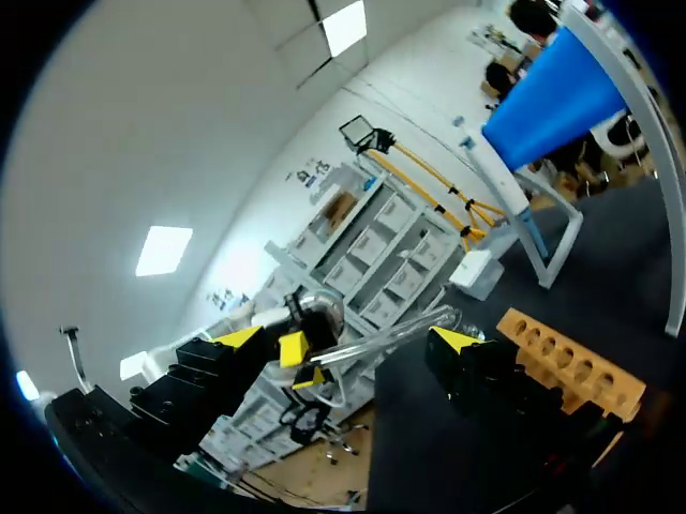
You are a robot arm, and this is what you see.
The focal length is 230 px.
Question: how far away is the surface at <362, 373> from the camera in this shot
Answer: That's 191.2 cm.

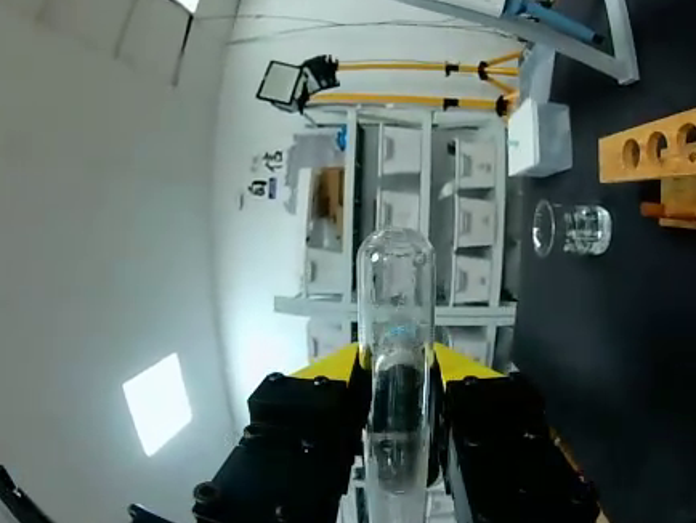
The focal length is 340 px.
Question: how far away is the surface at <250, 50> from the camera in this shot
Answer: That's 234.8 cm.

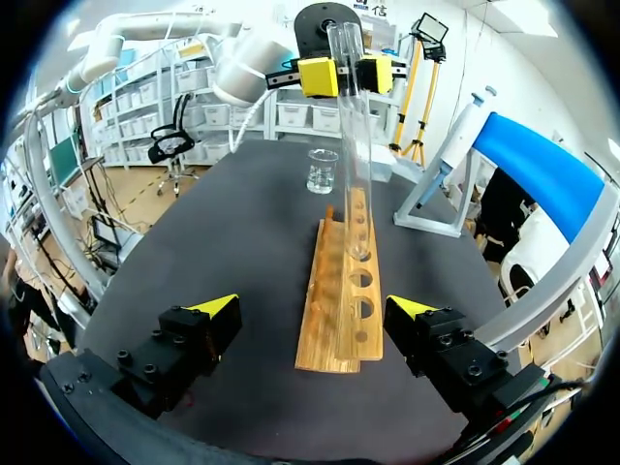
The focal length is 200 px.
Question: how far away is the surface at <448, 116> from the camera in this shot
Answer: That's 175.6 cm.

